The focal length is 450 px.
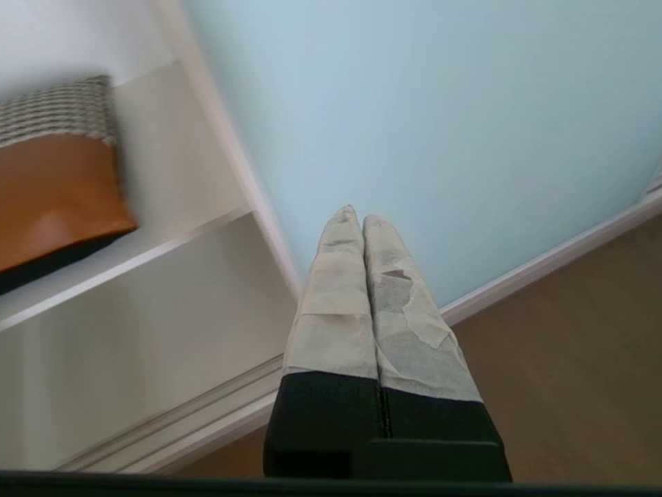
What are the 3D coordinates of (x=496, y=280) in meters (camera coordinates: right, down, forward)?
(0.387, 0.075, 1.046)

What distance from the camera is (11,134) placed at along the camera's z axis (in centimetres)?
63.8

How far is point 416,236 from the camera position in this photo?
77.4 centimetres

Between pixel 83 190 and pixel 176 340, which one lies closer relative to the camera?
pixel 83 190

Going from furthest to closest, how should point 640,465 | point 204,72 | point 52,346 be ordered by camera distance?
point 52,346
point 640,465
point 204,72

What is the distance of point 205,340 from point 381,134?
705mm

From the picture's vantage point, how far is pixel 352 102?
520mm

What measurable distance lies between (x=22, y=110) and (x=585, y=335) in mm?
1188

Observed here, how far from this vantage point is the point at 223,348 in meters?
1.034

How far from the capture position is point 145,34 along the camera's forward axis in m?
0.828

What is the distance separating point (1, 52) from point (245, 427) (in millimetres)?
855

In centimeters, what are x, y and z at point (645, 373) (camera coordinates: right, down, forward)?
(66.1, 26.3, 93.9)

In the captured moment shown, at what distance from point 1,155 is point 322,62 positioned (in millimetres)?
475

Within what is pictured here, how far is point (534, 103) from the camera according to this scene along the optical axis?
0.676 metres

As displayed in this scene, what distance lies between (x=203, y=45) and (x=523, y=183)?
0.635 m

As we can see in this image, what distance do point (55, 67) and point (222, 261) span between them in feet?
1.885

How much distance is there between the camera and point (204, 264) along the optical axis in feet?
3.891

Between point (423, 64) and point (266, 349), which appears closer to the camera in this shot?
point (423, 64)

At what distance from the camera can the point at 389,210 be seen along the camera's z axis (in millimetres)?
689

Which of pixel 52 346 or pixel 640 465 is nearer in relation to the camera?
pixel 640 465

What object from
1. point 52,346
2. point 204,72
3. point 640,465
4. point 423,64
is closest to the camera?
point 204,72

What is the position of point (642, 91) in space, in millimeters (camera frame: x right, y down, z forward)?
(556, -280, 801)

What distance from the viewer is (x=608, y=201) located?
3.470 ft
